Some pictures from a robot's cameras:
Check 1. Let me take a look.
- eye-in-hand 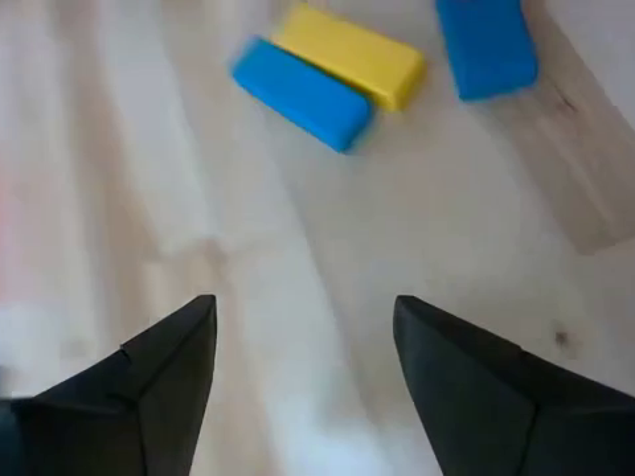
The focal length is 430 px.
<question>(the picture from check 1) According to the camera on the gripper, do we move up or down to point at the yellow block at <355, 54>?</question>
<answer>Up.</answer>
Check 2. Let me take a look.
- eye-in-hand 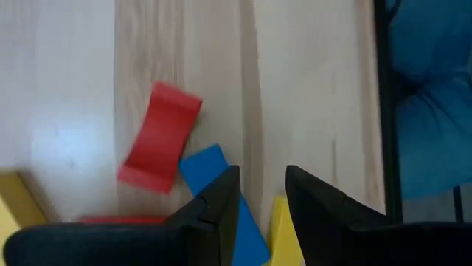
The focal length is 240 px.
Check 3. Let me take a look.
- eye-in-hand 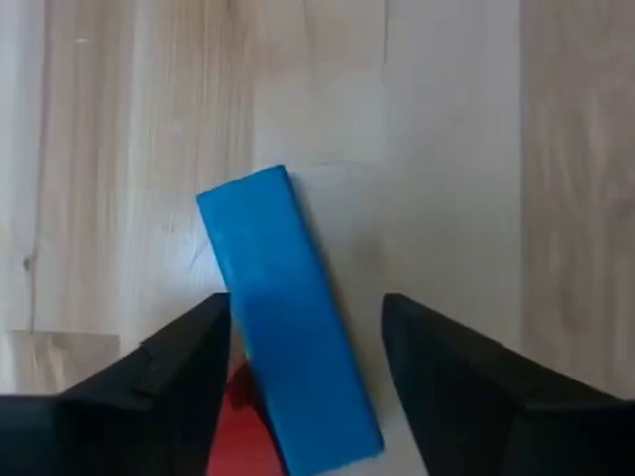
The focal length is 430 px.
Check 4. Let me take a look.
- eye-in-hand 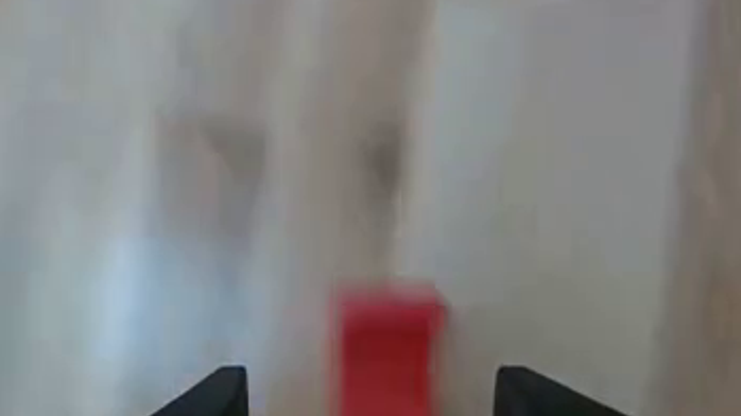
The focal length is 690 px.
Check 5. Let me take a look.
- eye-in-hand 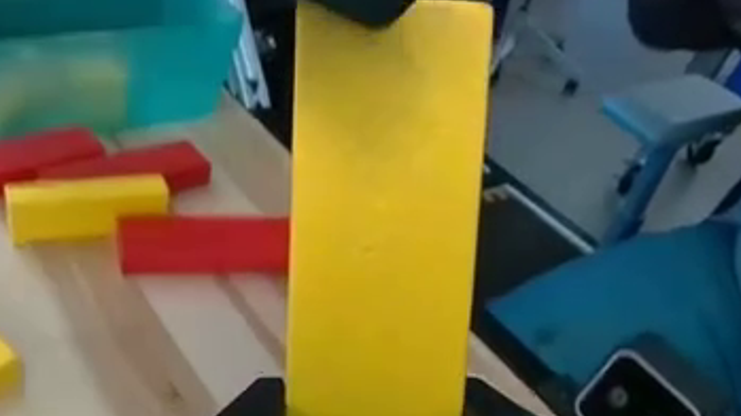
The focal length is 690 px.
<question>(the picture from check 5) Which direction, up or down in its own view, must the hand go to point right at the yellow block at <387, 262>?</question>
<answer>Up.</answer>
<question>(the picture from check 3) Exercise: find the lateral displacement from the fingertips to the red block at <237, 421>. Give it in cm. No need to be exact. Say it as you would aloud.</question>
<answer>Left two centimetres.</answer>
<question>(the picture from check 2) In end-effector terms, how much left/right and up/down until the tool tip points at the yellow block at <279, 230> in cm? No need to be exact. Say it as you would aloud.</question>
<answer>Right two centimetres and down eight centimetres.</answer>
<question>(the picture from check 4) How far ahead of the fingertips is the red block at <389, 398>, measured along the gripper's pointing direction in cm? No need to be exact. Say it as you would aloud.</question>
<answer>Eight centimetres.</answer>
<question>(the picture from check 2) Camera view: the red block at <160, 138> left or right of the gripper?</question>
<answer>Left.</answer>
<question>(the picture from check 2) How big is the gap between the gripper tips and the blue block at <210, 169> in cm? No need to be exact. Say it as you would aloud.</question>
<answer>Six centimetres.</answer>
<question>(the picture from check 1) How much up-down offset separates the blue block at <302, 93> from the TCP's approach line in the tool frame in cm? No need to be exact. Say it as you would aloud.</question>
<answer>Up five centimetres.</answer>
